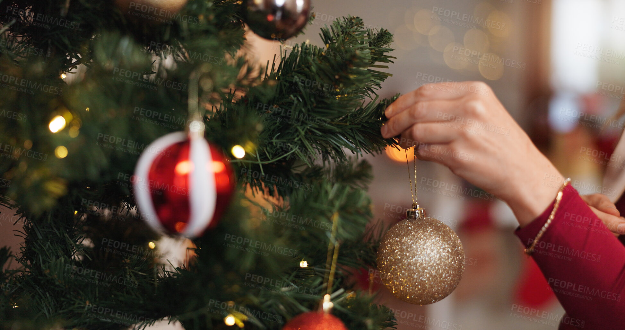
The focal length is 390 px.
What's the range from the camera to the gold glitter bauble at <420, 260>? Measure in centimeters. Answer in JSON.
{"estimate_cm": 28.3}

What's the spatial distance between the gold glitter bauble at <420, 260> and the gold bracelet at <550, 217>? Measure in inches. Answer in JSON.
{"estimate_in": 4.7}

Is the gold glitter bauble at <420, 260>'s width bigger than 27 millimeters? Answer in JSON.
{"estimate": true}

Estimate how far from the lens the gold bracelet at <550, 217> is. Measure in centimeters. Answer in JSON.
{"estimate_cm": 31.3}

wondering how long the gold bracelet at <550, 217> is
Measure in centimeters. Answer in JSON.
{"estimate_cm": 7.3}

